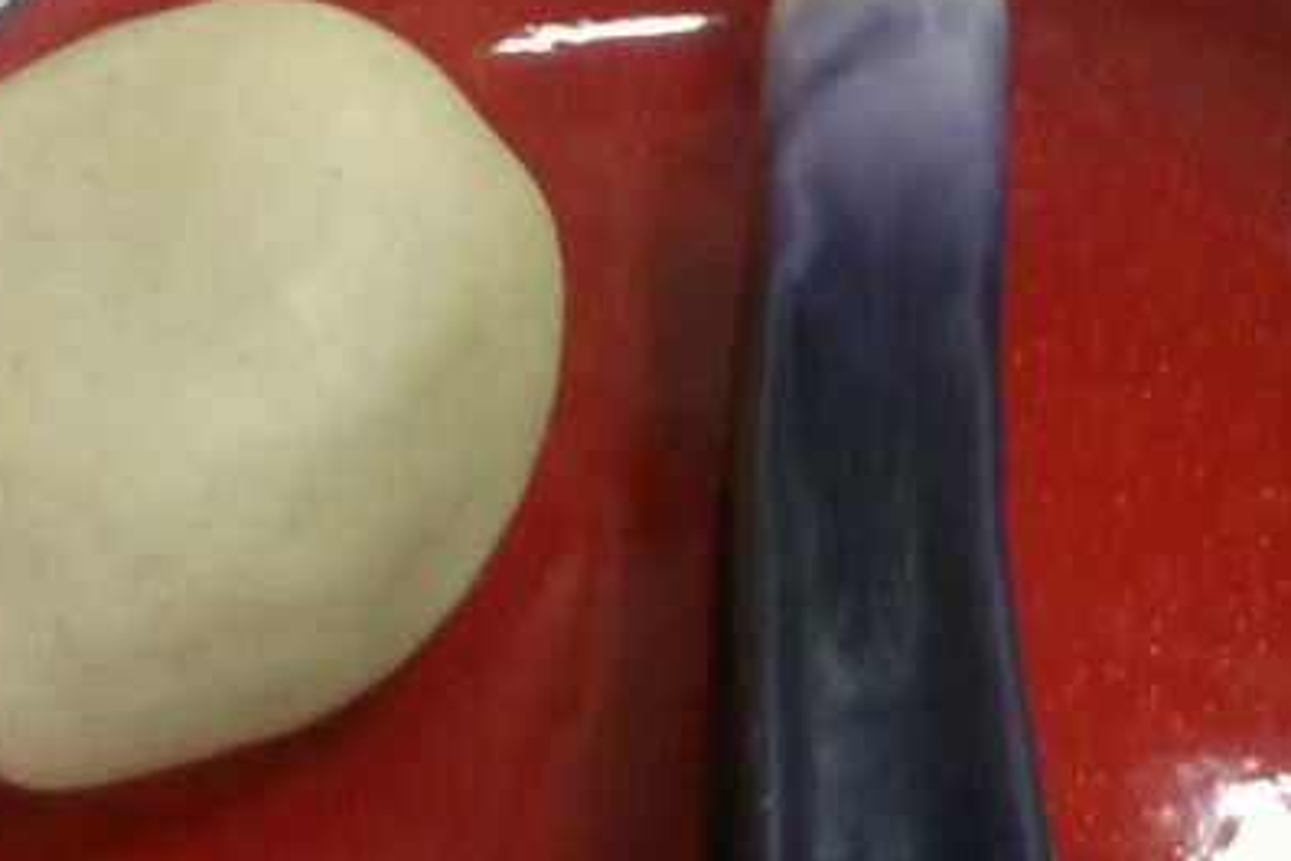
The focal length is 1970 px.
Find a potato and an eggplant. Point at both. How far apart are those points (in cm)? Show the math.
Potato: pixel (187, 422), depth ≈ 19.1 cm
Eggplant: pixel (878, 676), depth ≈ 18.6 cm
Offset across the image ≈ 7.1 cm
Depth offset = 19.1 - 18.6 = 0.5 cm
Straight-line distance = √(offset across the image² + depth offset²) = √(7.1² + 0.5²) = 7.1 cm
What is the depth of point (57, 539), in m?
0.19
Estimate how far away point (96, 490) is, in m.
0.19
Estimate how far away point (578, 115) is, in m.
0.27
